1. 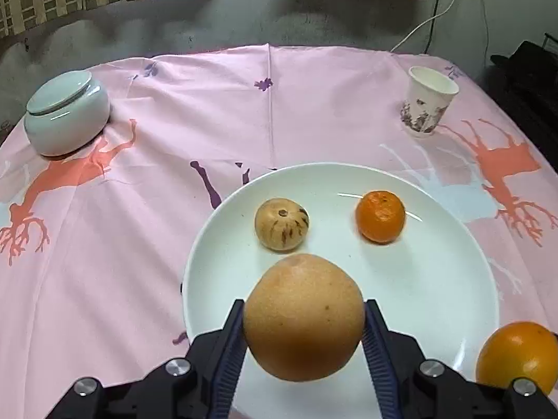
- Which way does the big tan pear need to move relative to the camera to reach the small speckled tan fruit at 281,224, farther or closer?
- farther
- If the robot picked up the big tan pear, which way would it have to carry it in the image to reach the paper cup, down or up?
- up
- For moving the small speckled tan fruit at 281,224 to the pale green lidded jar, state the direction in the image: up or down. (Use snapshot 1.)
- up
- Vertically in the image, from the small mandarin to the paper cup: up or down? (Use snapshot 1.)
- up
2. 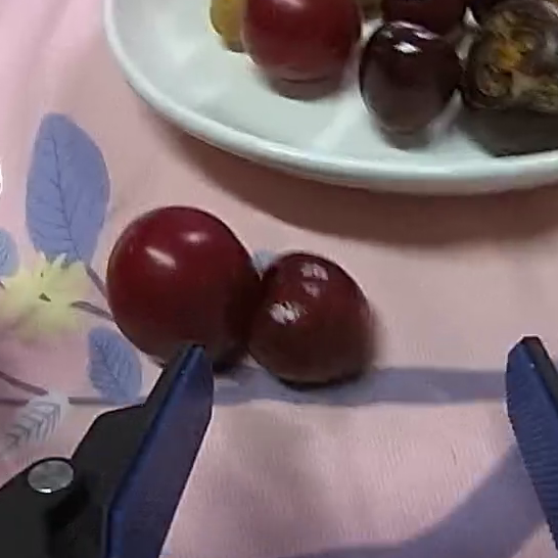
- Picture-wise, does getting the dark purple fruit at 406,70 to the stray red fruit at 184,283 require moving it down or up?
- down
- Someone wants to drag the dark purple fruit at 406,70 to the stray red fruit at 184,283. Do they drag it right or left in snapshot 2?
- left
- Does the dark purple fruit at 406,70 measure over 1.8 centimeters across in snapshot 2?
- yes
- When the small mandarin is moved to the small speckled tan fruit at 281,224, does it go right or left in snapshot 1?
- left
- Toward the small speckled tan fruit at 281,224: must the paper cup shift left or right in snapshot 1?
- left
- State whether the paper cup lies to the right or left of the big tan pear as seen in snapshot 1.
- right
